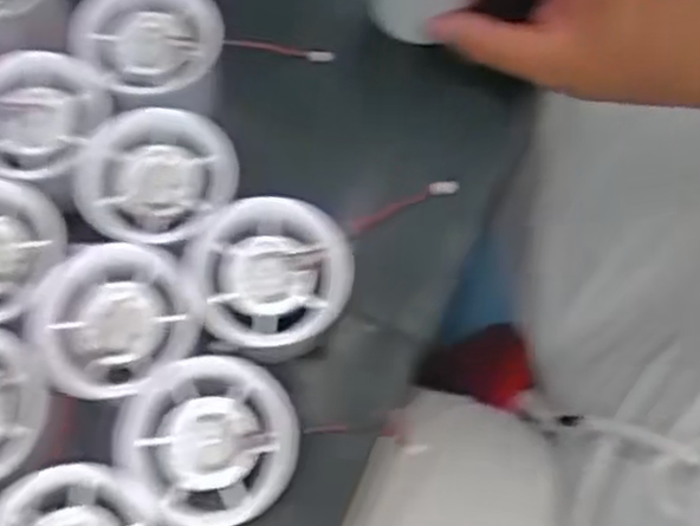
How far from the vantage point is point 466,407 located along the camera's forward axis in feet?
1.770

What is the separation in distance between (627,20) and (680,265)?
0.675 ft

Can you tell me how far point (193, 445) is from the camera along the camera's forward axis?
30.8cm

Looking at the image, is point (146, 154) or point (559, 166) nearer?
point (146, 154)

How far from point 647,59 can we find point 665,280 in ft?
0.608

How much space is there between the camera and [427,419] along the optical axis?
52.5cm

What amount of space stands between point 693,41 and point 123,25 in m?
0.252

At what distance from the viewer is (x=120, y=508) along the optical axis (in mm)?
299

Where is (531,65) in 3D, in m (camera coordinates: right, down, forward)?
(0.082, -0.090, 0.385)

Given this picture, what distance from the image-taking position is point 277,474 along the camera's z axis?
0.995ft

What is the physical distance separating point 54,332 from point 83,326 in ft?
0.034

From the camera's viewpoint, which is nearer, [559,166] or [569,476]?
[569,476]

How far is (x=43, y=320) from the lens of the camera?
31.1 centimetres

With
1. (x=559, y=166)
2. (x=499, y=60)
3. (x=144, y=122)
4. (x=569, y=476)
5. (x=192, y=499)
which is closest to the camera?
(x=192, y=499)

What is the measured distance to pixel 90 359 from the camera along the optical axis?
1.029ft

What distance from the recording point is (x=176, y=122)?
0.334 meters

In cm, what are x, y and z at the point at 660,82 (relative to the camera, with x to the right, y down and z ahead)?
(14.2, -8.4, 39.6)

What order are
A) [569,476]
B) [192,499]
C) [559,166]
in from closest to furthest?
1. [192,499]
2. [569,476]
3. [559,166]

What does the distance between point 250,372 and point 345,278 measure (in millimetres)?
51

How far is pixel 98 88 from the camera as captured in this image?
1.108 ft

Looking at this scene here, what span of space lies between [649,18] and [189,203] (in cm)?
21.6

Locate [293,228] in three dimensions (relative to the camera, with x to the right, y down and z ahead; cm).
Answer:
(-2.2, -1.4, 33.0)

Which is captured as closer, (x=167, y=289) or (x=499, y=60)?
(x=167, y=289)
